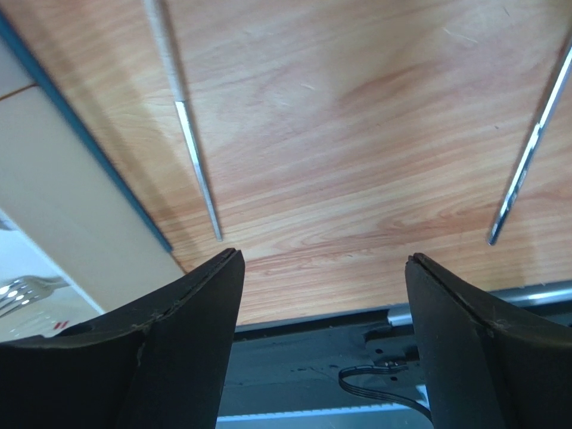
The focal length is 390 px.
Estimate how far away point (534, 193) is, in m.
0.222
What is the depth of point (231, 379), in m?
0.385
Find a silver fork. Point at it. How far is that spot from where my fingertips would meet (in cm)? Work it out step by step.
Where the fingertips would meet: pixel (322, 257), depth ≈ 14.9 cm
Silver fork: pixel (31, 288), depth ≈ 34.0 cm
Ahead = object depth - fingertip depth = 34.0 - 14.9 = 19.1 cm
Right of the fingertips ≈ -26.1 cm
Down from the fingertips ≈ 5.0 cm
Distance = sqrt(ahead^2 + right^2 + down^2) = sqrt(19.1^2 + (-26.1)^2 + 5.0^2) = 32.7 cm
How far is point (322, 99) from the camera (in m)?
0.207
